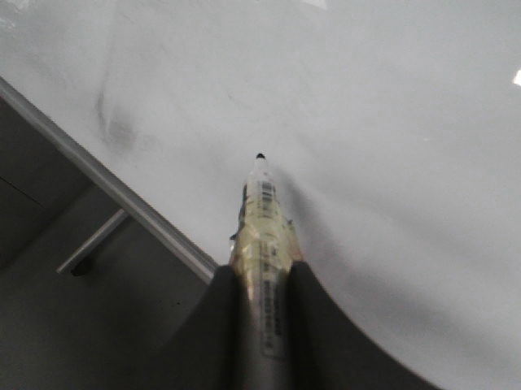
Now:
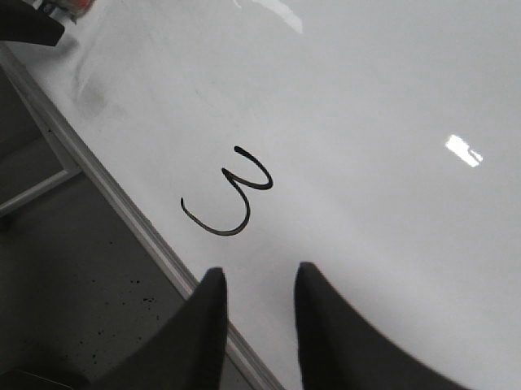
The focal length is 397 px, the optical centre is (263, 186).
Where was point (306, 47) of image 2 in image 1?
[356, 1]
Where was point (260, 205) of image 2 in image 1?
[337, 218]
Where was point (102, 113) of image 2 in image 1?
[135, 147]
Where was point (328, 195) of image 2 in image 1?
[429, 189]
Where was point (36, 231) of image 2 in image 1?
[114, 267]
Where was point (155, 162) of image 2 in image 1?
[201, 190]
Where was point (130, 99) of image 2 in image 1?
[159, 124]
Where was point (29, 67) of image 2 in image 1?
[54, 116]
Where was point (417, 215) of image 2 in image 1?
out of view
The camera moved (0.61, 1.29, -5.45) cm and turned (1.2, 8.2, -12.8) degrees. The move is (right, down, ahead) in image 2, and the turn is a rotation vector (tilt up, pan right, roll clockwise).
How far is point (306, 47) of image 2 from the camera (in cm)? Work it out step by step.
Match in image 1: (356, 1)
Lens distortion: small
Corrected for the turn = (356, 1) rotated by (-1.2, -8.2, 12.8) degrees = (333, 34)
Parallax in x = 333 - 306 = 27 px
Pixels from centre = 333 - 263 = 70 px
Depth = (focal length · move right - pixels from centre · move ahead) / parallax = (397 · 0.61 - 70 · (-5.45)) / 27 = (242.17 - (-381.5)) / 27 = 623.67 / 27 = 23.1 cm
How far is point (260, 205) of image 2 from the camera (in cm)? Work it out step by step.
Match in image 1: (337, 218)
Lens distortion: small
Corrected for the turn = (337, 218) rotated by (-1.2, -8.2, 12.8) degrees = (270, 235)
Parallax in y = 235 - 205 = 30 px
Pixels from centre = 235 - 186 = 49 px
Depth = (focal length · move down - pixels from centre · move ahead) / parallax = (397 · 1.29 - 49 · (-5.45)) / 30 = (512.13 - (-267.05)) / 30 = 779.18 / 30 = 26.0 cm
